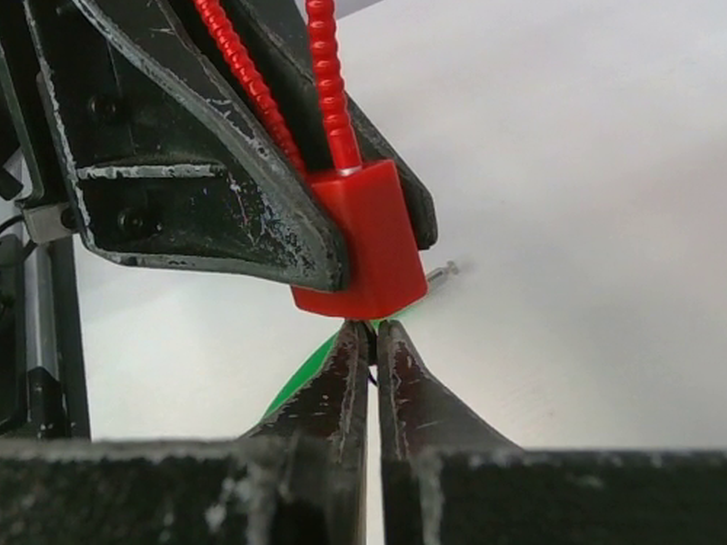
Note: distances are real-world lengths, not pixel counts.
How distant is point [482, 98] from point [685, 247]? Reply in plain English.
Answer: That's roughly 8.3 inches.
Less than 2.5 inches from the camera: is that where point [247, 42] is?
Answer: Nope
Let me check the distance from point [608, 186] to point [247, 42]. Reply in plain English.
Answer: About 12.1 inches.
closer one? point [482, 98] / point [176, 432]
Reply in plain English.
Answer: point [176, 432]
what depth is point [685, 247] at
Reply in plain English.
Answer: It's roughly 13.8 inches from the lens.
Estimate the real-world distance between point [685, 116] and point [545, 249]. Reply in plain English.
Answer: About 6.1 inches, straight-line.
